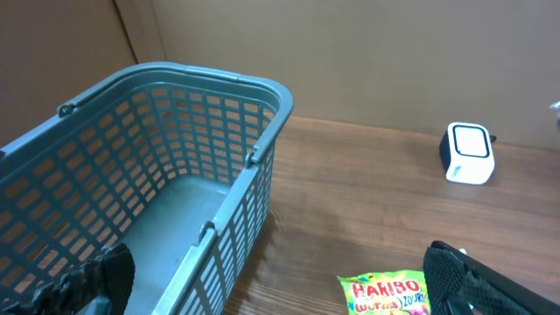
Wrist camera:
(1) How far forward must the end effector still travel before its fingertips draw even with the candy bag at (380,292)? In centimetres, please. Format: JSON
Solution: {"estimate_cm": 23.0}
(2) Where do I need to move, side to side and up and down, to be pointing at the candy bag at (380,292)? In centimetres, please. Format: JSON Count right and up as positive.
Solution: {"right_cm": 15.4, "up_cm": -30.7}
